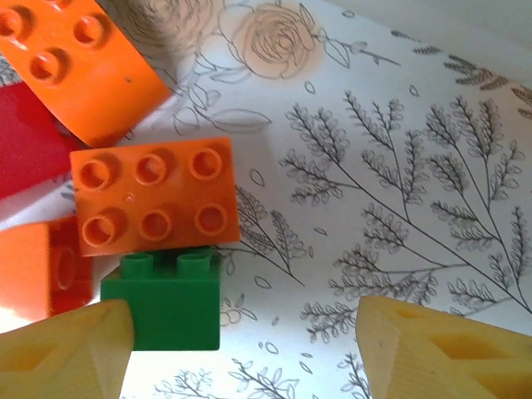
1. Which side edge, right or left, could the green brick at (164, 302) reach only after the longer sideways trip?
Right.
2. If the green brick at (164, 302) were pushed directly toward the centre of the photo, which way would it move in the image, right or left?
Right.
